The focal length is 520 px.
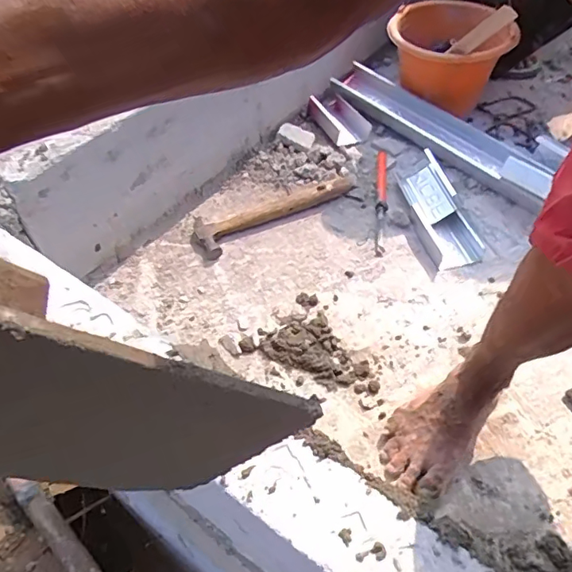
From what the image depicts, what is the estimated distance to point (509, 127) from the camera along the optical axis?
1.081 metres

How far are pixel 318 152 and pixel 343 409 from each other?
539 millimetres

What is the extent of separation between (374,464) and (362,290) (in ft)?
0.912

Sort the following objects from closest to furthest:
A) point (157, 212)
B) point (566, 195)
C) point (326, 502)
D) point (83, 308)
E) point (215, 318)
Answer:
point (566, 195) → point (326, 502) → point (83, 308) → point (215, 318) → point (157, 212)

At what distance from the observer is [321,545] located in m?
0.370

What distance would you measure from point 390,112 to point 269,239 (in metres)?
0.395

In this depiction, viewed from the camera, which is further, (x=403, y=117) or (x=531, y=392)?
(x=403, y=117)

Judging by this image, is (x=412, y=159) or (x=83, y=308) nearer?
(x=83, y=308)

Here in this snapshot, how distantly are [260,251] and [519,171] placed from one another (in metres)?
0.456

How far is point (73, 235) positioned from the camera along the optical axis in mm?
757

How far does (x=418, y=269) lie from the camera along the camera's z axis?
839 mm

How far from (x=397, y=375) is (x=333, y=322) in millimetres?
123

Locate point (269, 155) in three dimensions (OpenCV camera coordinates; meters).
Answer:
(-0.032, -0.258, 1.016)

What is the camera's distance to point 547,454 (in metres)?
0.637

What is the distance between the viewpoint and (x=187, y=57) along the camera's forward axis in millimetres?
226

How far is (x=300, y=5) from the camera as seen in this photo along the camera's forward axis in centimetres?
24.2

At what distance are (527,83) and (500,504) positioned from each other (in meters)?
1.016

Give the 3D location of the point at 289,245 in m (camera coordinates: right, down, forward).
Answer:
(0.006, -0.068, 0.872)

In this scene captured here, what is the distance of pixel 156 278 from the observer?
2.724ft

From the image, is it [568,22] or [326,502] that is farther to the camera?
[568,22]

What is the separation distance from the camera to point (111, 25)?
0.667 ft

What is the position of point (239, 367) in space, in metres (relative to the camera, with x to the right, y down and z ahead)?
(-0.065, 0.114, 0.721)

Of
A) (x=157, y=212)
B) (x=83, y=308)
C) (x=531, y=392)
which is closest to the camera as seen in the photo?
(x=83, y=308)
